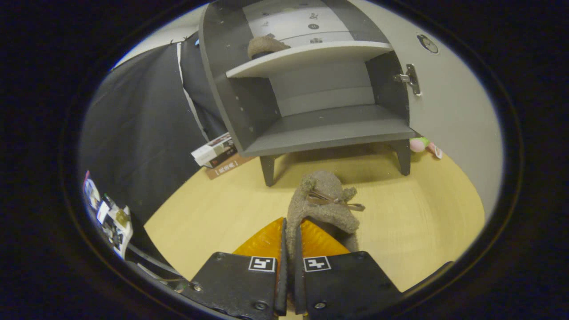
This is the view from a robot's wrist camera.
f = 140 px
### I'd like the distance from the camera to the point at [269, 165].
36.2 centimeters.

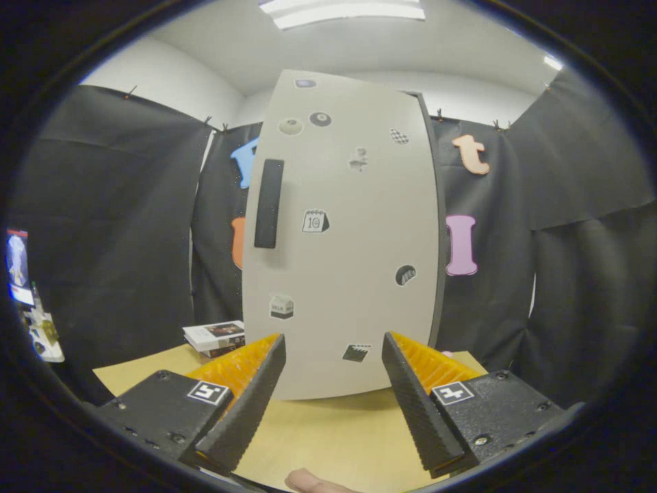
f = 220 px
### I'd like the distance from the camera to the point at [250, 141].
106.4 centimeters.

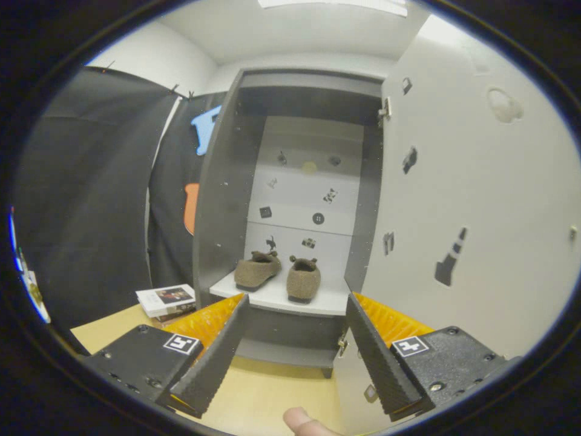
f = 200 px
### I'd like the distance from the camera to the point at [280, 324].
55.8 centimeters.

